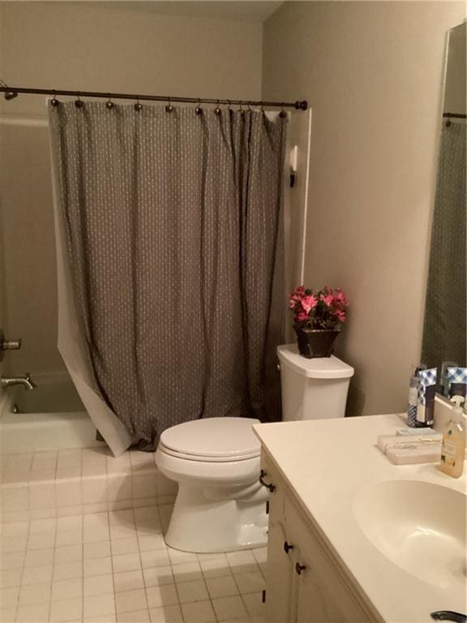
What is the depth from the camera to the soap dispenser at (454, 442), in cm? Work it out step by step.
Edges: (457, 395), (451, 477)
True span across the line of sight ~ 19.2 cm
Apparent span = sqrt((457 - 451)**2 + (477 - 395)**2) = 82 px
Focal length ~ 520 px
Distance = focal length * true span / apparent span = 520 * 19.2 / 82 = 121.8 cm
